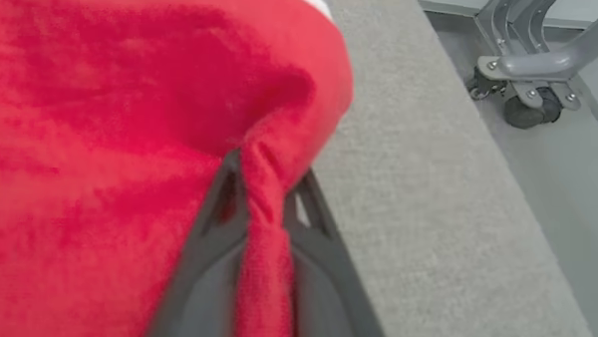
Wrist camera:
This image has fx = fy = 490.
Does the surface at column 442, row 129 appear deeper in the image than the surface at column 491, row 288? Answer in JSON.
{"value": true}
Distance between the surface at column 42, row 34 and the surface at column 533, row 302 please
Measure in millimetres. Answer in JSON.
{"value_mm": 181}
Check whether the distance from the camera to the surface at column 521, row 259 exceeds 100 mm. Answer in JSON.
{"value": true}
